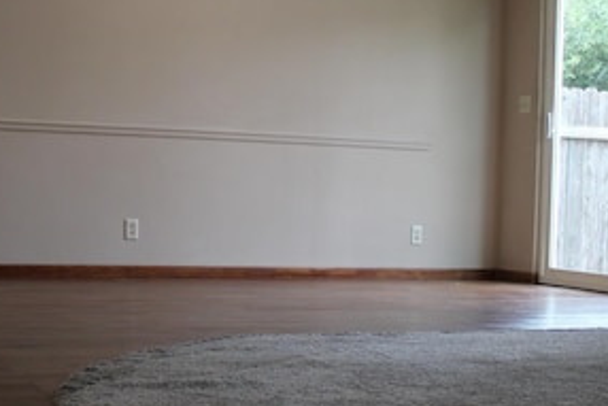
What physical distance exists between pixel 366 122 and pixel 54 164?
6.73 ft

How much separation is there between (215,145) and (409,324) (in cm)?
256

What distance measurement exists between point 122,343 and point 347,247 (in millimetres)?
3620

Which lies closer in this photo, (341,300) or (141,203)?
(341,300)

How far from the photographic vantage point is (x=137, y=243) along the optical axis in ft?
19.6

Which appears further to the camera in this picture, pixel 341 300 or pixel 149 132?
pixel 149 132

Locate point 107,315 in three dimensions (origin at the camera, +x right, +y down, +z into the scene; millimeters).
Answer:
(-740, 425, 3829)

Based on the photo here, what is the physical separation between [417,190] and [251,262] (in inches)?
49.8

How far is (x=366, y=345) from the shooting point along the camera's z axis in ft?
10.3

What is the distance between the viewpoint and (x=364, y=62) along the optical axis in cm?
668

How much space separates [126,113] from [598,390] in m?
3.93

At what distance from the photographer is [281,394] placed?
2311mm

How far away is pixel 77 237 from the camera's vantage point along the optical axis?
583cm

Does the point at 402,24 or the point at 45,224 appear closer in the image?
the point at 45,224

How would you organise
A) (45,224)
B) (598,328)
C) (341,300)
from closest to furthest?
(598,328) → (341,300) → (45,224)

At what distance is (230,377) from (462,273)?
15.2ft

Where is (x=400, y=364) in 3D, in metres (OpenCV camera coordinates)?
(0.25, 0.43, 2.80)

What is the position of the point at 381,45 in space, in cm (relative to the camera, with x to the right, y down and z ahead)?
(49, -101, 674)

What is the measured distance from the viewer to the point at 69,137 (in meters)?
5.82

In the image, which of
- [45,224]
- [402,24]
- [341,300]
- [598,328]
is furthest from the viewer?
[402,24]

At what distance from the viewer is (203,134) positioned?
6.16 meters

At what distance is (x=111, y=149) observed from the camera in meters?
5.92

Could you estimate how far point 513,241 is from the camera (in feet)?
22.9
